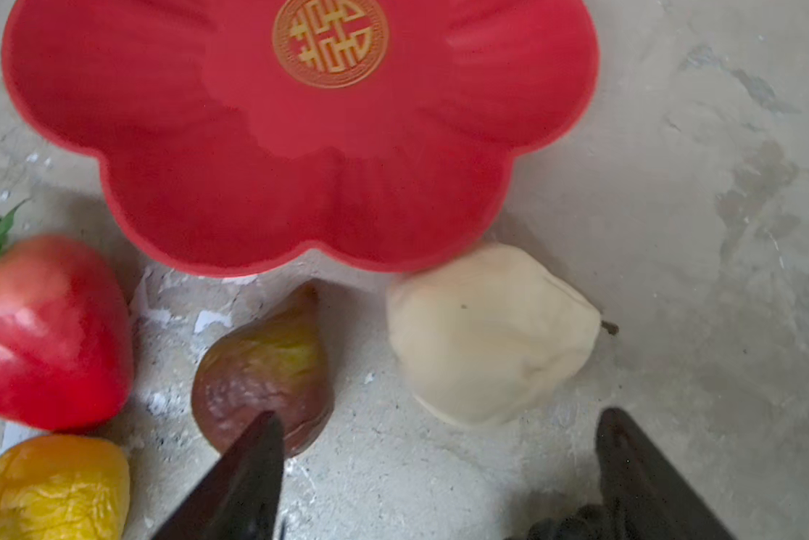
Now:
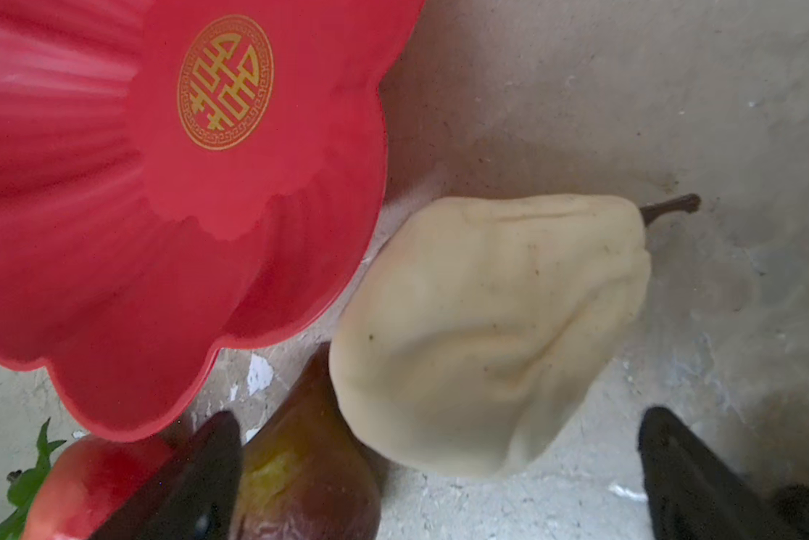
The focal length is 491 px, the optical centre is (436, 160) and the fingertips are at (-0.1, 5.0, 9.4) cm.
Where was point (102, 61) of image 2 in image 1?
out of view
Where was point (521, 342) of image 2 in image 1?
[539, 357]
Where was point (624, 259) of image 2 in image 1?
[588, 341]
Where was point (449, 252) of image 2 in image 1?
[528, 285]
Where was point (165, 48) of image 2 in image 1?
out of view
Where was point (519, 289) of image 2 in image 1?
[550, 327]
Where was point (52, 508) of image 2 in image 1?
[31, 283]
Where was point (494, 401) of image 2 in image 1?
[515, 382]
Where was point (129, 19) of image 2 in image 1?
out of view
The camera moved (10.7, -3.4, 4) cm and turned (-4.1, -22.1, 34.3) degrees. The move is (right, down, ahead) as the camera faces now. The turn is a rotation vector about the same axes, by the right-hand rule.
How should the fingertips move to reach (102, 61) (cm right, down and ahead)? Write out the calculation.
Same point in image 1: out of view, so can't triangulate
Depth ≈ 25.0 cm
Right of the camera ≈ -17.0 cm
Down from the camera ≈ -4.8 cm
Offset = (right, down, depth) - fingertips = (-17.0, -4.8, 25.0) - (-0.1, 5.0, 9.4) = (-16.9, -9.8, 15.6) cm
Between the fingers? no
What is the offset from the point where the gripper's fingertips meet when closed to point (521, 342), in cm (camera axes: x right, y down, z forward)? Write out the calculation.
Same point in image 1: (539, 357)
Lens distortion: small
Corrected for the turn = (539, 357) rotated by (4.1, 22.1, -34.3) degrees = (861, 185)
Disparity in x = 861 - 521 = 340 px
Pixels from centre = 861 - 436 = 425 px
Depth = (focal length × move right - pixels from centre × move ahead) / disparity = (491 × 10.7 - 425 × 4) / 340 = (5253.7 - 1700) / 340 = 3553.7 / 340 = 10.5 cm
Right of the camera ≈ 1.8 cm
Down from the camera ≈ 3.6 cm
Offset = (right, down, depth) - fingertips = (1.8, 3.6, 10.5) - (-0.1, 5.0, 9.4) = (1.9, -1.4, 1.1) cm
Between the fingers? maybe
